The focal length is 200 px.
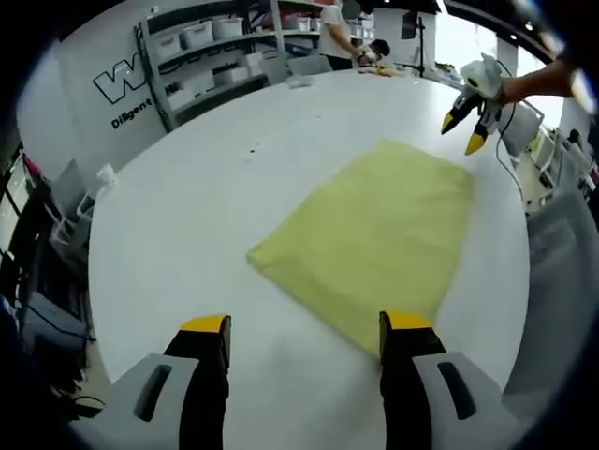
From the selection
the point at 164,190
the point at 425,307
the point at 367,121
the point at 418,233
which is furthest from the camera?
the point at 367,121

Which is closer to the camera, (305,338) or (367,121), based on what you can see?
(305,338)

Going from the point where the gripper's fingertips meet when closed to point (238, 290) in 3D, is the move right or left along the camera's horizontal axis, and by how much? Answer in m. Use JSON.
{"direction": "left", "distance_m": 0.071}

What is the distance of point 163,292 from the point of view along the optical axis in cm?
20.9

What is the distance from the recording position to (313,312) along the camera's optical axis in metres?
0.185

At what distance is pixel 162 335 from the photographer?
170mm

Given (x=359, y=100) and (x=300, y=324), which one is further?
(x=359, y=100)

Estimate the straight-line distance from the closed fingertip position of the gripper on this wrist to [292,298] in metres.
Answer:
0.079

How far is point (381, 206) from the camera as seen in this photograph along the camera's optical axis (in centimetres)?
26.2

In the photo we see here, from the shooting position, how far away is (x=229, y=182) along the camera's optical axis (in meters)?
0.341

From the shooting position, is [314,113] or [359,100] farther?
[359,100]

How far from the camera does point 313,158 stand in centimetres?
35.7

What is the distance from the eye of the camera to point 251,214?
281mm

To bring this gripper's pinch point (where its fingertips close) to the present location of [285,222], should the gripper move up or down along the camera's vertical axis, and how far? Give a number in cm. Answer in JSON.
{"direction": "up", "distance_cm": 5.2}

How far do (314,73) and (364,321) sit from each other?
1.555 metres

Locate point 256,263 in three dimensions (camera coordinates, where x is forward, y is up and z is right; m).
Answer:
(0.226, -0.047, -0.054)

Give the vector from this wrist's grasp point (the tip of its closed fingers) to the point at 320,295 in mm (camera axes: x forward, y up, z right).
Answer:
(69, -22, 20)

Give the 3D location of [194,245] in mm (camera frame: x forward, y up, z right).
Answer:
(255, -31, -157)

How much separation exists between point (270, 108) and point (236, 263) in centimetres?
59.1

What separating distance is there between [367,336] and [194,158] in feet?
1.677

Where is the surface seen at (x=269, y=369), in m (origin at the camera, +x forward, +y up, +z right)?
(0.151, -0.139, -0.033)

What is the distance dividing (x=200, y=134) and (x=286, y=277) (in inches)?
22.96

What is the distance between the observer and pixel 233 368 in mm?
150

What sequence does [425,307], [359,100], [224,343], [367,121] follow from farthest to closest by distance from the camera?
[359,100] → [367,121] → [425,307] → [224,343]

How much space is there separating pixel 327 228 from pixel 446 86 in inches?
76.03

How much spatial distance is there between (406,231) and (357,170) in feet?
0.452

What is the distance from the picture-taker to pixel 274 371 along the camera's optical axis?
0.489 feet
